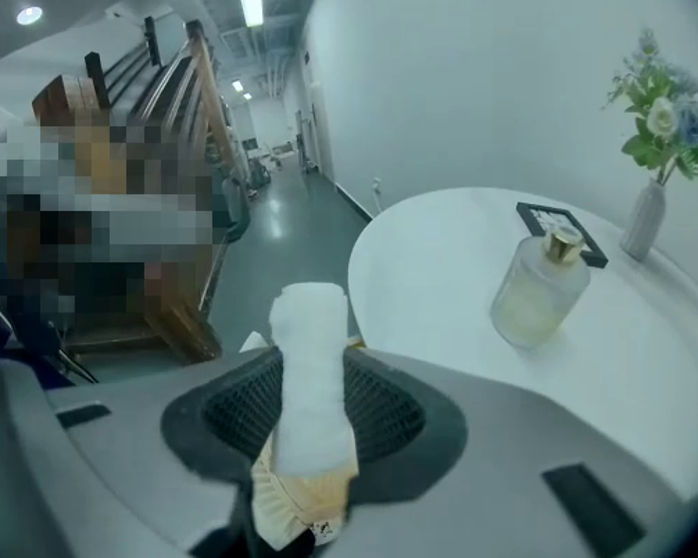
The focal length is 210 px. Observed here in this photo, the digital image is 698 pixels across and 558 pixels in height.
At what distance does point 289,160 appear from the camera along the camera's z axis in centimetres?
384.3

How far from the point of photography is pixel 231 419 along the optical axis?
6.6 centimetres

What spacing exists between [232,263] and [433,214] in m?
1.65

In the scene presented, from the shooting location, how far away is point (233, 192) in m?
1.75

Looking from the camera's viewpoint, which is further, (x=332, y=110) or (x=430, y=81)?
(x=332, y=110)

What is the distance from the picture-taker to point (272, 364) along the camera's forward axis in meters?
0.10

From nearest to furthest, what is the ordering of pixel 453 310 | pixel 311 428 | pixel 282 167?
pixel 311 428
pixel 453 310
pixel 282 167

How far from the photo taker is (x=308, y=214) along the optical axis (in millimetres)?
2147

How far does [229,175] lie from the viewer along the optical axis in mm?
1609

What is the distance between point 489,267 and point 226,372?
291 millimetres

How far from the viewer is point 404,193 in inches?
45.58

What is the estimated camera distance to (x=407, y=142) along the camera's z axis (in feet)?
3.08

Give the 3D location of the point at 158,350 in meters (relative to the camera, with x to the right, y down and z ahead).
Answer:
(-1.055, 0.458, 0.900)

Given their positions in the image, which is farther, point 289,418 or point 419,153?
point 419,153

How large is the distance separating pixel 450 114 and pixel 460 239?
2.194 feet

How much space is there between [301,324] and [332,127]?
8.172 ft

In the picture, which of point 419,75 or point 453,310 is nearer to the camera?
point 453,310

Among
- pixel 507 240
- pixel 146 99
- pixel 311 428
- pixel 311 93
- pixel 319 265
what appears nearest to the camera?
pixel 311 428

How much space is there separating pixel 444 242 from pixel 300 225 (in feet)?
6.05

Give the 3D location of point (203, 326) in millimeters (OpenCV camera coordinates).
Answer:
(-681, 252, 857)

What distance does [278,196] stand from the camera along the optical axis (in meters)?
2.67

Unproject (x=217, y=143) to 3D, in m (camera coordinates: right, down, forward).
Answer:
(-1.430, -1.478, 1.723)

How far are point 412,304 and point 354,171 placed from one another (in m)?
1.88
